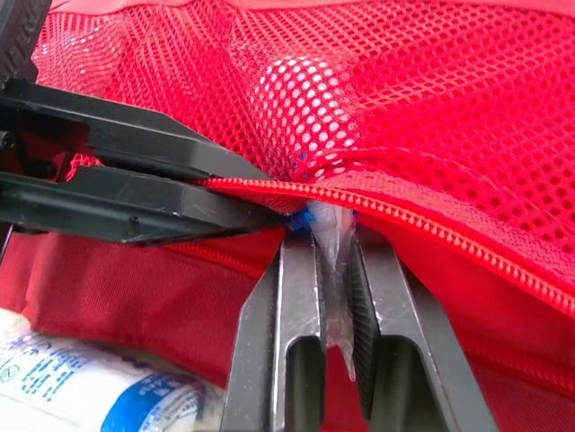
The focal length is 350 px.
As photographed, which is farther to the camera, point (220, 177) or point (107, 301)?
point (107, 301)

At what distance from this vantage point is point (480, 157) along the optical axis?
0.10 metres

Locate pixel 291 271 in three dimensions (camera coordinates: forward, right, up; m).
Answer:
(0.069, 0.001, -0.011)

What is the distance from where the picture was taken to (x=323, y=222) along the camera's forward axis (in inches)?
3.19

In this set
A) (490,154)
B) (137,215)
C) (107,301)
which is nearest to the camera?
(137,215)

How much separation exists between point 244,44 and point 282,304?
12.8cm

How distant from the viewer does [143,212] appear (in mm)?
75

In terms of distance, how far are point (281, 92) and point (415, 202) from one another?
64 mm

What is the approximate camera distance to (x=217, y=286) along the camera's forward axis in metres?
0.13

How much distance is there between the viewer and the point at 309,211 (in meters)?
0.09

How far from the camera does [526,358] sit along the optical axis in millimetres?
92

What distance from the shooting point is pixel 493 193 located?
9.5 cm

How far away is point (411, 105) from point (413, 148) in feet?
0.06

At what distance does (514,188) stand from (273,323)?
79 millimetres

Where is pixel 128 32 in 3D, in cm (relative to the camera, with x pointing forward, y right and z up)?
(18.4, -8.5, 9.7)

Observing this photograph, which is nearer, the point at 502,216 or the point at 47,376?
the point at 502,216

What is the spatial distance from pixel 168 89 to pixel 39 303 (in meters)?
0.11

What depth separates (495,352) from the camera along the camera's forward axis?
94mm

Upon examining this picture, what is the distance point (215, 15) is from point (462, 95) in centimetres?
12.7

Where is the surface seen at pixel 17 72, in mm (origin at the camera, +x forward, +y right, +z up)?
(86, -68, 36)

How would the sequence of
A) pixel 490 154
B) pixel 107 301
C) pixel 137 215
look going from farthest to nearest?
pixel 107 301 > pixel 490 154 > pixel 137 215

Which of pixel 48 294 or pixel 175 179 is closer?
pixel 175 179

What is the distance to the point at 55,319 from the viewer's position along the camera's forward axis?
140 mm
